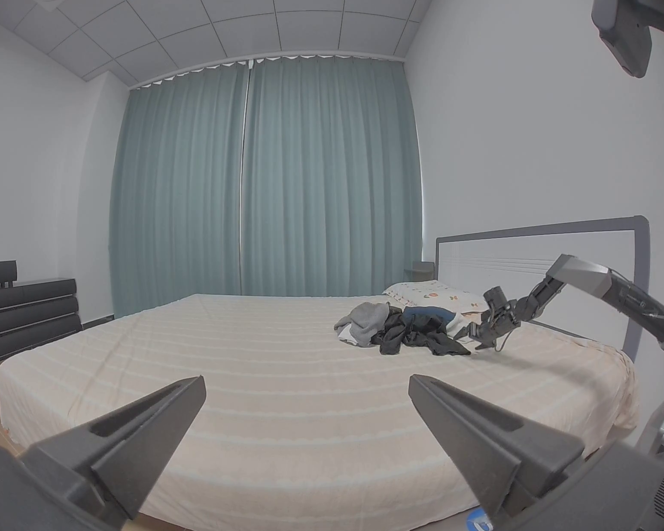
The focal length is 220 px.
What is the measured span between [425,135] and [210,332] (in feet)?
7.422

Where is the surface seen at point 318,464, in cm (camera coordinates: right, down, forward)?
(-1.1, 30.6, 26.9)

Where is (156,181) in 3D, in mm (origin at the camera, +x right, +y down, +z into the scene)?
(-1768, -883, 1785)

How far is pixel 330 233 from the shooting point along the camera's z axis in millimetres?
1968

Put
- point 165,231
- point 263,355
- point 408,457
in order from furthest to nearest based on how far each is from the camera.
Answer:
1. point 165,231
2. point 263,355
3. point 408,457

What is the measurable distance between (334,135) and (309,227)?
90.9 centimetres

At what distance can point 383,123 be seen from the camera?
1975 mm

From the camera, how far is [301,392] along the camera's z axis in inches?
18.35

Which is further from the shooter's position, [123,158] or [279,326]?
[123,158]

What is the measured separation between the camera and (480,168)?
3.945 feet

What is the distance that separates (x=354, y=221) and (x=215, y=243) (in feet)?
4.234

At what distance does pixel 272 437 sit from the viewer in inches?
12.49

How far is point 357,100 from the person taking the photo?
1.940 m

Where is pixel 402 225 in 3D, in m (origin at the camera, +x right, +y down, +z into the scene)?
(0.660, -0.371, 2.047)

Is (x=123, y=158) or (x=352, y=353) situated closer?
(x=352, y=353)

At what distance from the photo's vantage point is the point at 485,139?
110.5cm

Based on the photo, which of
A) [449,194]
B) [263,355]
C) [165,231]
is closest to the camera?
[263,355]

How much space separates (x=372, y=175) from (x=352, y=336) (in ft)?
5.457

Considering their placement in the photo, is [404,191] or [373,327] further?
[404,191]

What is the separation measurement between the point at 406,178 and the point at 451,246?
2.779 feet

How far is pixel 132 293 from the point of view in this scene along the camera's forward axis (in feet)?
5.941

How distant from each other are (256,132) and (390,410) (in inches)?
90.37

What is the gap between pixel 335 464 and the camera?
271 millimetres
